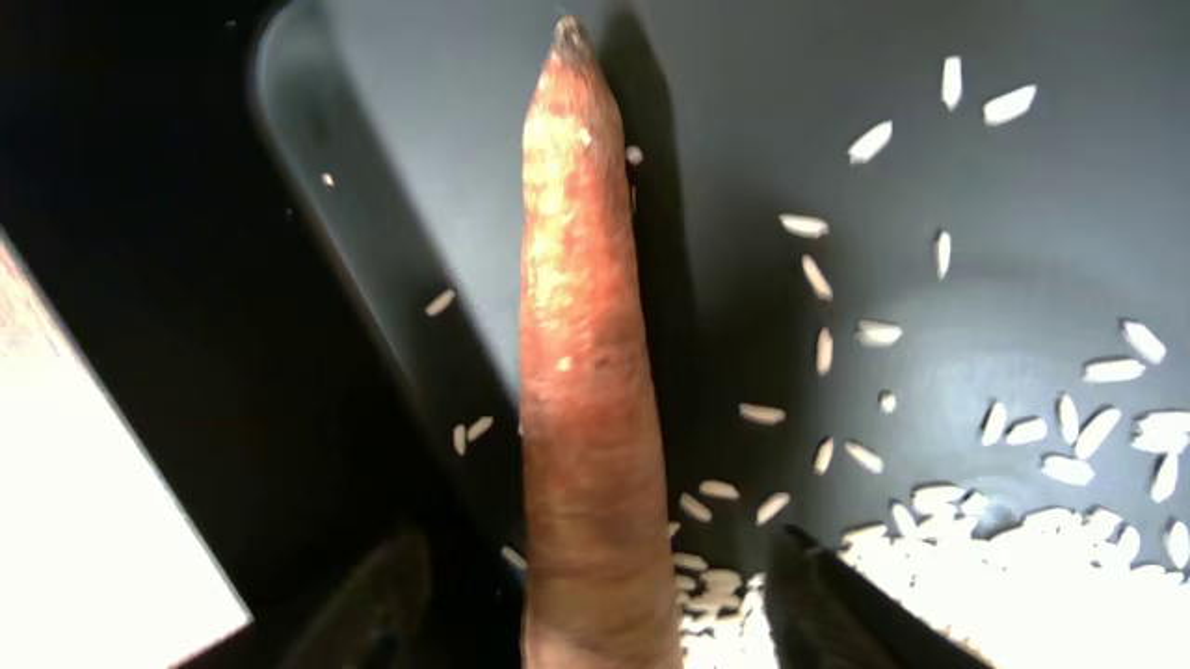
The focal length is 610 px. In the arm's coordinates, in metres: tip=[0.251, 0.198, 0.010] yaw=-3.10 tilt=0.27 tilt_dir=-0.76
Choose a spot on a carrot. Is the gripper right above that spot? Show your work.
Carrot: pixel (601, 614)
Spot straight below the gripper: (590, 549)
Offset right in the image ≈ 0.004 m
Offset up in the image ≈ -0.004 m
Image right, in the arm's axes = (cos(yaw), sin(yaw)) = (cos(-3.10), sin(-3.10)) = (-0.999, -0.042)
Image up, in the arm's axes = (-sin(yaw), cos(yaw)) = (0.042, -0.999)
Move = offset right × image right + offset up × image up = 0.004 × (-0.999, -0.042) + (-0.004) × (0.042, -0.999) = (-0.004, 0.004) m
New position = tip + move = (0.251, 0.198) + (-0.004, 0.004) = (0.247, 0.202) m
Length of the move = √((-0.004)² + 0.004²) = 0.006 m
Lined up (within 0.02 m)? 0.006 < 0.02, so yes
